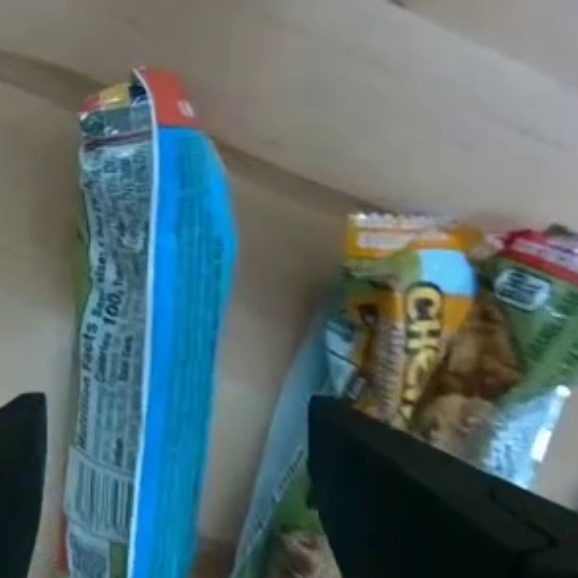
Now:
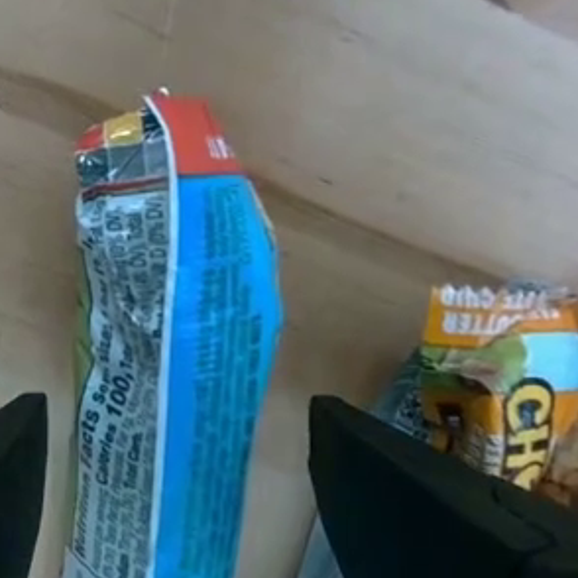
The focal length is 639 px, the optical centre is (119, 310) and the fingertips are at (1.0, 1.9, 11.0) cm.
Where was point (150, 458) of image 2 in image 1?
[140, 355]
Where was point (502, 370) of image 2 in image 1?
[402, 274]
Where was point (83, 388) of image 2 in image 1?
[83, 307]
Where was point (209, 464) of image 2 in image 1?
[185, 353]
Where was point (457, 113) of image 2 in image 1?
[364, 83]
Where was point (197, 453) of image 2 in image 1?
[176, 344]
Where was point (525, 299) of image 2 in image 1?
[418, 222]
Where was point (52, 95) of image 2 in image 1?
[49, 72]
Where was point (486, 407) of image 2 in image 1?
[390, 301]
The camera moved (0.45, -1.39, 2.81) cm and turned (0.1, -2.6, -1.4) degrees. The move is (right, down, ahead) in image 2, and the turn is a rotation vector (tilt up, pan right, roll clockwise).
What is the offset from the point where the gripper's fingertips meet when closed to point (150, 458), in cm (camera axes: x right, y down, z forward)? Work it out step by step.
Same point in image 1: (140, 355)
Lens distortion: small
Without the rotation = (140, 355) rotated by (-0.1, 2.6, 1.4) degrees = (168, 357)
Shift in y = 357 - 458 = -101 px
Pixels from centre = 357 - 310 = 47 px
Depth = (focal length · move down - pixels from centre · move ahead) / shift = (639 · (-1.39) - 47 · 2.81) / (-101) = (-888.21 - 132.07) / (-101) = -1020.28 / (-101) = 10.1 cm
Right of the camera = (x - centre x) · depth / focal length = (150 - 119) · 10.1 / 639 = 0.5 cm
Down from the camera = (y - centre y) · depth / focal length = (458 - 310) · 10.1 / 639 = 2.3 cm
From the fingertips = (right, down, depth) - fingertips = (0.5, 2.3, 10.1) - (1.0, 1.9, 11.0) = (-0.5, 0.4, -0.9) cm
Would closing now pinch that exact spot? yes
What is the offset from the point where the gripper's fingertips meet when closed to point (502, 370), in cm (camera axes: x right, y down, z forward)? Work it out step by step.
Same point in image 1: (402, 274)
Lens distortion: small
Without the rotation = (402, 274) rotated by (-0.1, 2.6, 1.4) degrees = (438, 282)
Shift in y = 282 - 370 = -88 px
Pixels from centre = 282 - 310 = -28 px
Depth = (focal length · move down - pixels from centre · move ahead) / shift = (639 · (-1.39) - (-28) · 2.81) / (-88) = (-888.21 - (-78.68)) / (-88) = -809.53 / (-88) = 9.2 cm
Right of the camera = (x - centre x) · depth / focal length = (502 - 119) · 9.2 / 639 = 5.5 cm
Down from the camera = (y - centre y) · depth / focal length = (370 - 310) · 9.2 / 639 = 0.9 cm
From the fingertips = (right, down, depth) - fingertips = (5.5, 0.9, 9.2) - (1.0, 1.9, 11.0) = (4.5, -1.0, -1.8) cm
Would closing now pinch that exact spot? maybe
